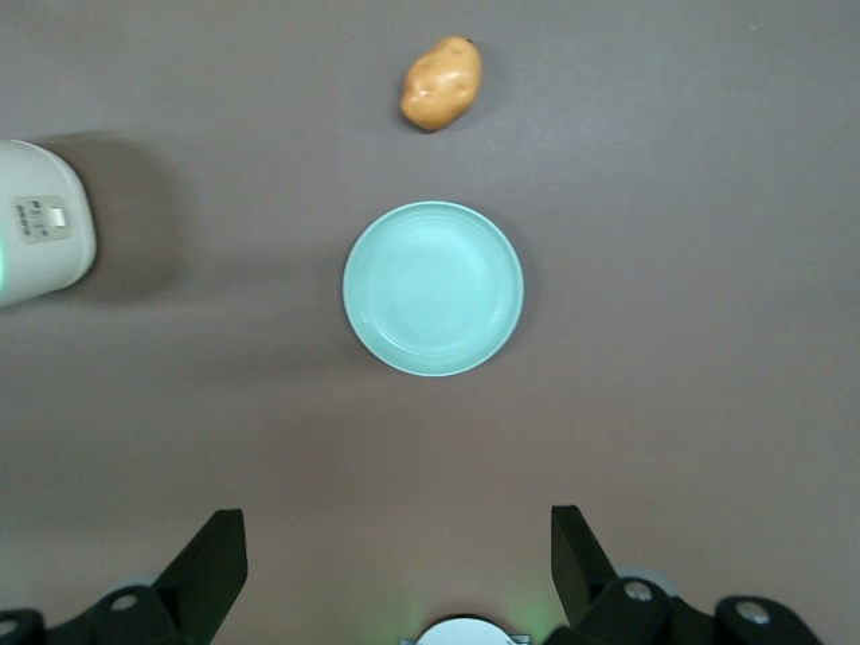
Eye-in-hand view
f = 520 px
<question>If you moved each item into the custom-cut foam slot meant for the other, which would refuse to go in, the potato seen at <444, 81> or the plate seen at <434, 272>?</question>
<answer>the plate</answer>
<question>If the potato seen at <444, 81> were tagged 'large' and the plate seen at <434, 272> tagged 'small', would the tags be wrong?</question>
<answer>yes</answer>
